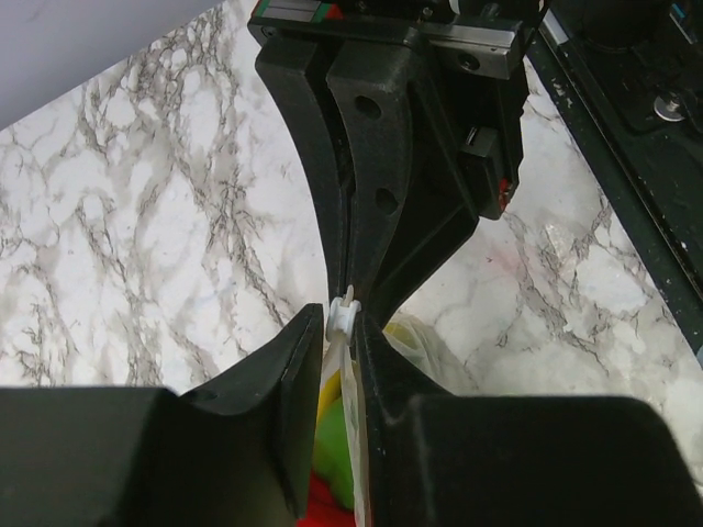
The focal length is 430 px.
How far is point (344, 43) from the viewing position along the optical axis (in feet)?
0.360

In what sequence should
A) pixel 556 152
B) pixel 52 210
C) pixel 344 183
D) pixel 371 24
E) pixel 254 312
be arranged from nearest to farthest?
pixel 371 24
pixel 344 183
pixel 556 152
pixel 254 312
pixel 52 210

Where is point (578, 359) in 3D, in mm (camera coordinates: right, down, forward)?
(175, 71, 334)

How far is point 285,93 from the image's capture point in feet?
0.412

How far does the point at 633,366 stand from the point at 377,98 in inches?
12.66

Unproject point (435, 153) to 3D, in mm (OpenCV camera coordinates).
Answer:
(25, -36, 134)

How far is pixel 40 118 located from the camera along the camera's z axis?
0.564 metres

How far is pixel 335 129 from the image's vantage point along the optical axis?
13.1cm

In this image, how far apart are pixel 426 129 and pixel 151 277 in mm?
420

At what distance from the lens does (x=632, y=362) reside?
0.324 meters

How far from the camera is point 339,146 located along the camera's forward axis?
5.32 inches

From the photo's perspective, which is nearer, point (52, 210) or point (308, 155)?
point (308, 155)

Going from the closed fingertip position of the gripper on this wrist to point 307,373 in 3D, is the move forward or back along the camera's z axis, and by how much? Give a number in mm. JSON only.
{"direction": "back", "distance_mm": 45}

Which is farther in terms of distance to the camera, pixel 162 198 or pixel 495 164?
pixel 162 198

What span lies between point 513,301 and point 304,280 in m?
0.188

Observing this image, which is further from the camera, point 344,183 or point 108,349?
point 108,349

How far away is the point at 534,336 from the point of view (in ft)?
1.137

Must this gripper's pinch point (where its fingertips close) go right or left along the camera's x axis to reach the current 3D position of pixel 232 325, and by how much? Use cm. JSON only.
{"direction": "left", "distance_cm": 11.4}

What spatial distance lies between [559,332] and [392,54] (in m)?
0.303

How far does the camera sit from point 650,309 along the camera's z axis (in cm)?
32.8

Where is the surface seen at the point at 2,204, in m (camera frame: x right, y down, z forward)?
(-0.456, -0.083, 0.552)

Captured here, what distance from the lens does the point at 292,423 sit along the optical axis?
83 mm

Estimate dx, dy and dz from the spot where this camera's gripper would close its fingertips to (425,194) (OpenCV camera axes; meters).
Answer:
(0.034, -0.047, 0.017)

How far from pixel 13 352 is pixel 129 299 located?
0.169 metres

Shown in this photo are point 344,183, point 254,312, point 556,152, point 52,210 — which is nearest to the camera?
point 344,183

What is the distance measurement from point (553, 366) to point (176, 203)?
0.407 m

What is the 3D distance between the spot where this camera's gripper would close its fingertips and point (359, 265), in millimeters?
22
